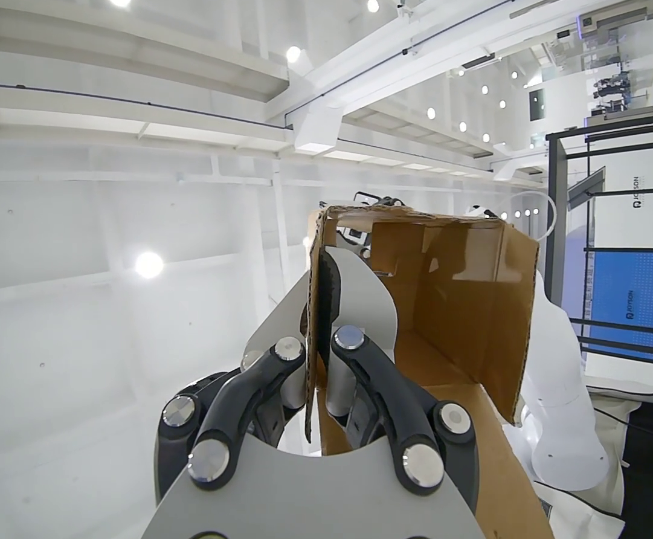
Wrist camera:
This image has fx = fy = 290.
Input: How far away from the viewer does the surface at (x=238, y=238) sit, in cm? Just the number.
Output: 504.3
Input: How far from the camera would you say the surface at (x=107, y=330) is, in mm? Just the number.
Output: 4006
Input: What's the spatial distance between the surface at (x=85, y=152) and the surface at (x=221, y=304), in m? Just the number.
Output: 2.836
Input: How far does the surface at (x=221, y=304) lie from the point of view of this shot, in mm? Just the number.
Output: 4938
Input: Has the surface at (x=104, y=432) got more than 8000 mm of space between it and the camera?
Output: No
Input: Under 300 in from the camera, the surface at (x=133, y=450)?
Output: Yes
